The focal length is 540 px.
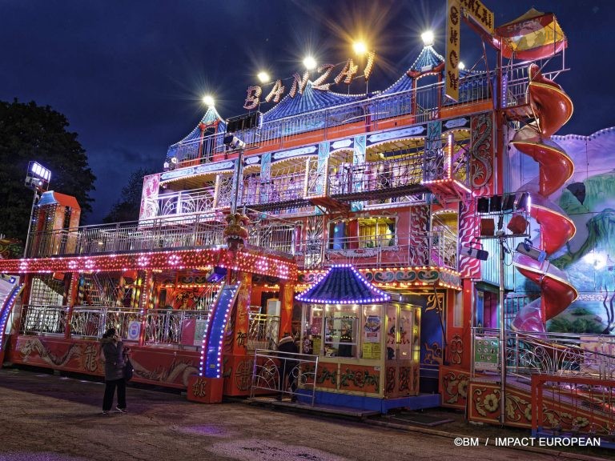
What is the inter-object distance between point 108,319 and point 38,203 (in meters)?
7.02

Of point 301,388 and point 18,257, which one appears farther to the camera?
point 18,257

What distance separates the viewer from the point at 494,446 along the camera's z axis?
9.69 meters

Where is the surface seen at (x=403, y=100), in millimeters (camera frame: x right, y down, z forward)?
(3476, -4727, 19547)

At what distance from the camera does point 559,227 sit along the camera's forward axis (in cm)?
1638

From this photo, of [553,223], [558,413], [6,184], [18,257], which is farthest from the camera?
[6,184]

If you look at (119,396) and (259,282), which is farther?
(259,282)

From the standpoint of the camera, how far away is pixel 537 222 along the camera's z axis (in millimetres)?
16656

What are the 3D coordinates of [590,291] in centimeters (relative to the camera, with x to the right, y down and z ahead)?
(898, 194, 1708)

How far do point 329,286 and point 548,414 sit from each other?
5.80 meters

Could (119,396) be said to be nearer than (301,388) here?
Yes

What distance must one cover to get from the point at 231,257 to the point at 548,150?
9774 mm

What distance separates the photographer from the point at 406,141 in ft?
60.6

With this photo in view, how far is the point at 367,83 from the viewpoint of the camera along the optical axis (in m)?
22.3

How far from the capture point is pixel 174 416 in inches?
423

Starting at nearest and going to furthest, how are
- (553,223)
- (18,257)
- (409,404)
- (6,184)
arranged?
(409,404) < (553,223) < (18,257) < (6,184)

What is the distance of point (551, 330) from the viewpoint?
57.5 ft

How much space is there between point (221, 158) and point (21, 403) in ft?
47.8

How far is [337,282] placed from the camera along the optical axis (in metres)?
14.1

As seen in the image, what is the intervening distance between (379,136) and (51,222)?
42.8ft

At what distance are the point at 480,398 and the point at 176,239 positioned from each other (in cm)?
1084

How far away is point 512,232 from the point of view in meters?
11.8

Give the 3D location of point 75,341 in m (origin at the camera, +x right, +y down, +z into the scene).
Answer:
(-7.75, 3.71, 17.98)
